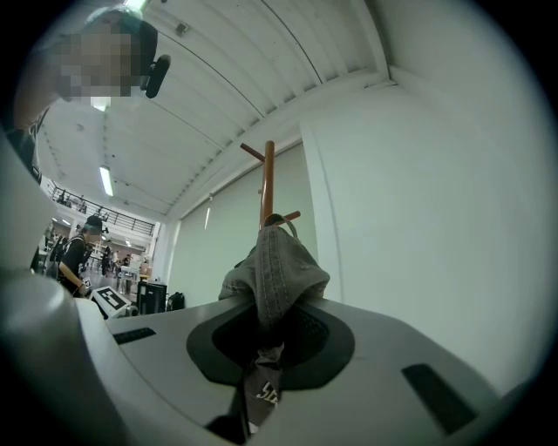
Tell me the distance from the viewpoint to the spot at pixel (187, 257).
=> 195 cm.
Next, the distance between the spot at pixel (219, 136) and the spot at pixel (187, 257).
=> 194 cm.
distance from camera to the spot at pixel (217, 260)?
=> 135 cm.
depth from camera for the spot at pixel (188, 188)
=> 214 cm.
Camera distance of the spot at pixel (228, 315)?
=> 6 cm.
